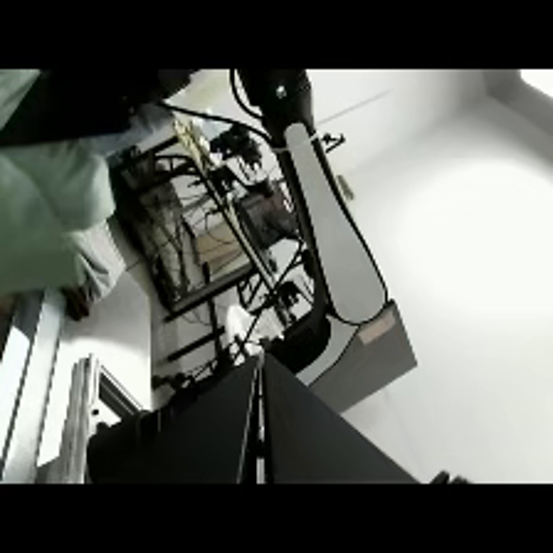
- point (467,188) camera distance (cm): 408.1
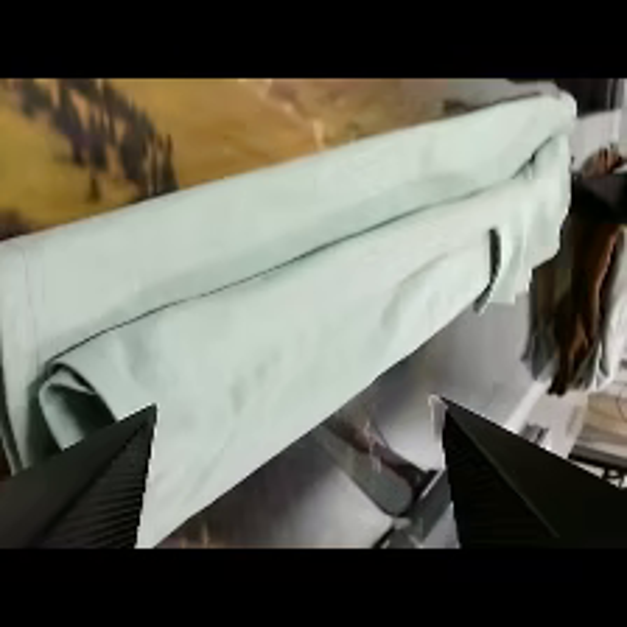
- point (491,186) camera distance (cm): 57.2
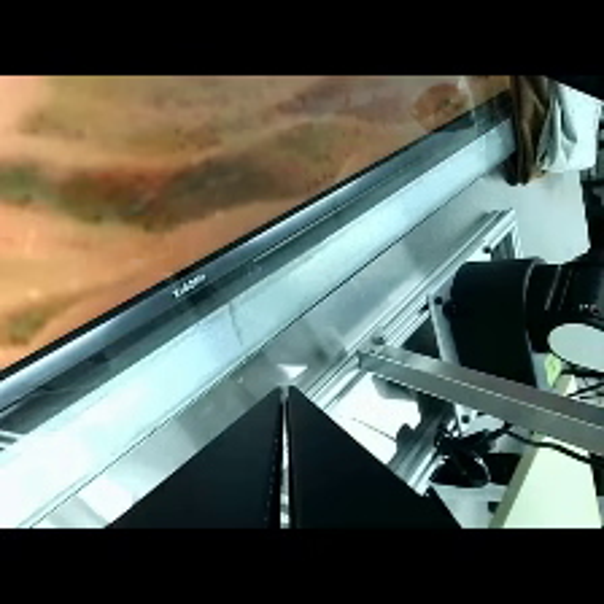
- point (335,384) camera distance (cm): 48.8
